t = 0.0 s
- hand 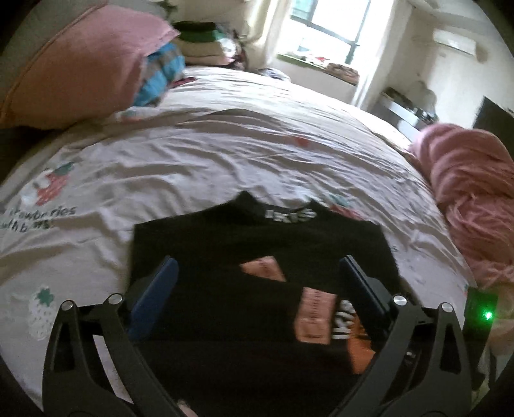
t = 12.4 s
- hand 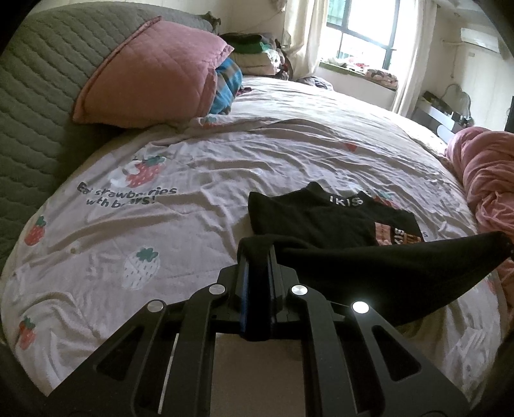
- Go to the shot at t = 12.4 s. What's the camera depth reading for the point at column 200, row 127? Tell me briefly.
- Roughly 52.1 cm.
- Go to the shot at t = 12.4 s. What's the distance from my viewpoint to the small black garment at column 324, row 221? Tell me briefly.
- Somewhere near 34.0 cm.
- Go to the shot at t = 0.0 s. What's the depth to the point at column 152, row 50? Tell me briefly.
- 42.5 cm from the camera.
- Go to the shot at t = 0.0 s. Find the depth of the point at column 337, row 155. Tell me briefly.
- Approximately 52.6 cm.
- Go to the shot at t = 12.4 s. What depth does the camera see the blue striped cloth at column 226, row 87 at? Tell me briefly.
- Maybe 64.4 cm.
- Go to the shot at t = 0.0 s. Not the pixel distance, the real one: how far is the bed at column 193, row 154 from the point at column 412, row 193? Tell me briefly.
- ~67.3 cm
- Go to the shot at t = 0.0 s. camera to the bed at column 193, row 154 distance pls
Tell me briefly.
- Around 37.8 cm.
